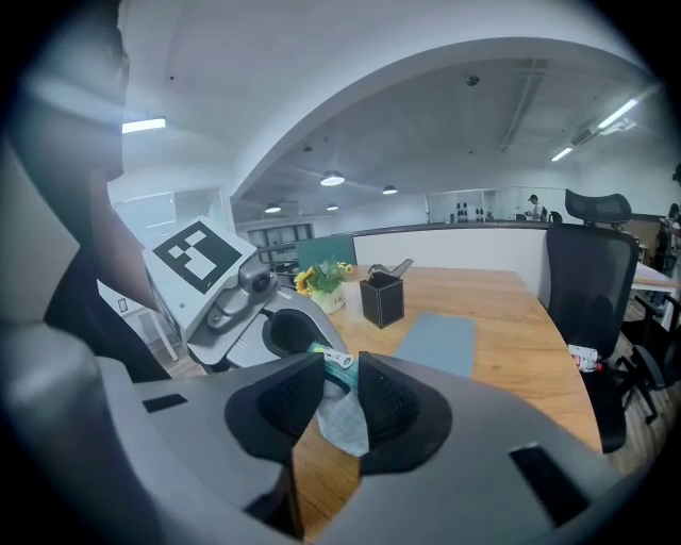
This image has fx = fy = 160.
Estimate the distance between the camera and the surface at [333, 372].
9.9 cm
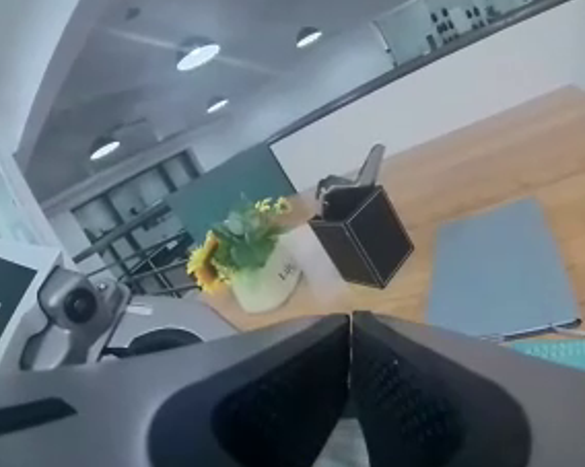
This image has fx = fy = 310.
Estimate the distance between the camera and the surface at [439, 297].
33.8 cm
